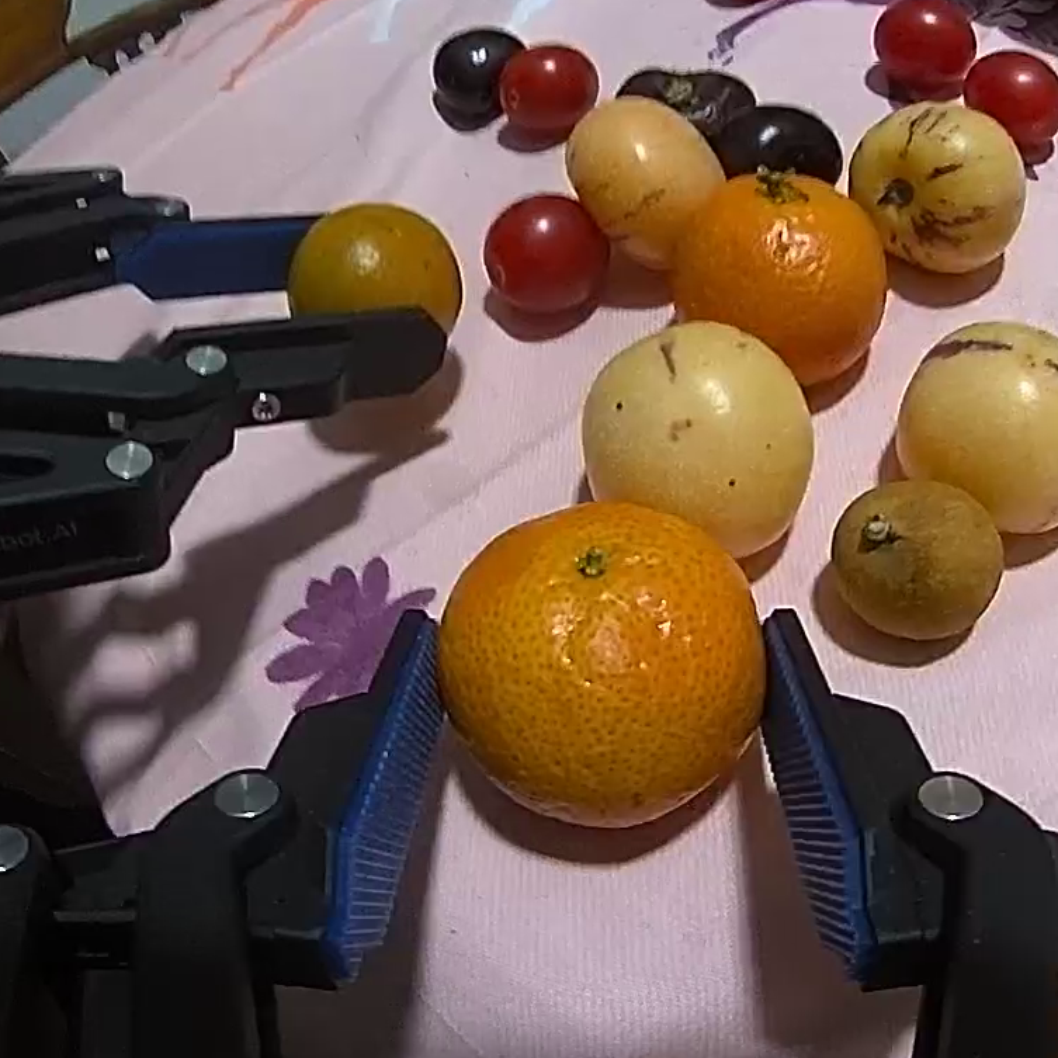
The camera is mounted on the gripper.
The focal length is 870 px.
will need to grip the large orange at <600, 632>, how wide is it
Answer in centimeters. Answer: 4.3 centimeters
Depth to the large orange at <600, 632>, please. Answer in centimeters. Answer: 10.3 centimeters
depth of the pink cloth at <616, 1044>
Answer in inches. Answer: 4.1 inches
